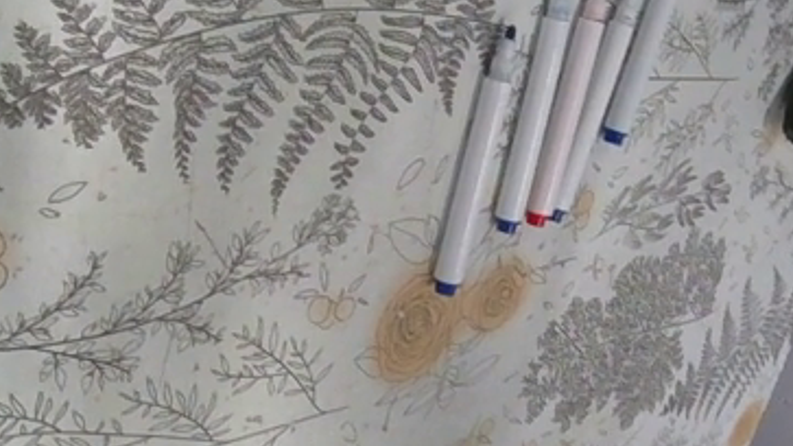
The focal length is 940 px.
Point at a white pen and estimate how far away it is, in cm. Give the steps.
Pixel: (464, 226)
Edges: (445, 294), (514, 28)
Apparent size = √((514 - 445)² + (294 - 28)²) = 275 px
Physical size ≈ 8.6 cm
Depth = focal length × physical size / apparent size = 940 × 8.6 / 275 = 29.4 cm
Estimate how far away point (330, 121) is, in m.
0.26
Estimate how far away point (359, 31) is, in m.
0.25
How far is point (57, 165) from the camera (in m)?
0.21
